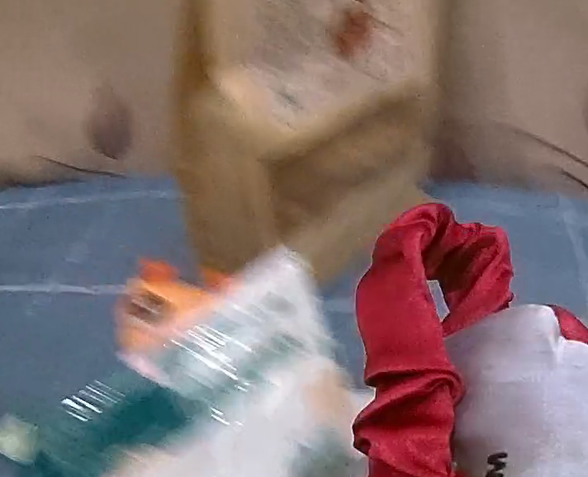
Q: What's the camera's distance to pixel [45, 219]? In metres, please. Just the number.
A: 0.424
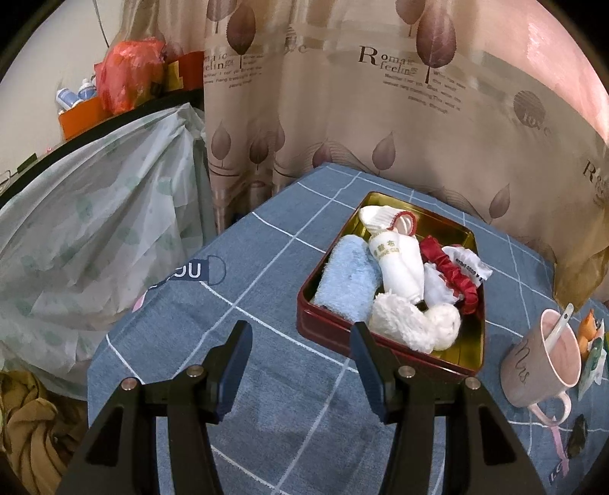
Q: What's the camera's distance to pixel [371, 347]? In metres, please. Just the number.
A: 0.091
